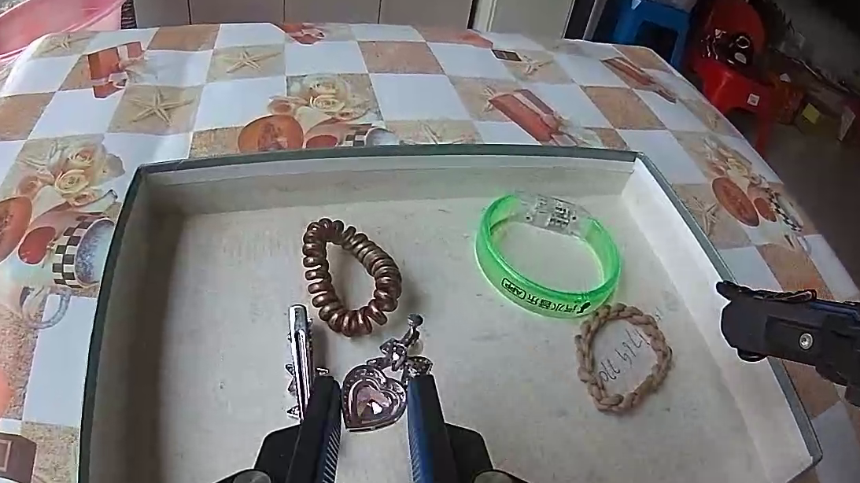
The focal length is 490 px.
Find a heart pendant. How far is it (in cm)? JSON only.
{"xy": [371, 396], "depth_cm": 13.0}
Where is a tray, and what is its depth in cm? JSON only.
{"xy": [188, 351], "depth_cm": 19.0}
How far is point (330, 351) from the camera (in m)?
0.196
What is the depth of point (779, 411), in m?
0.166
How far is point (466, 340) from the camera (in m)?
0.204
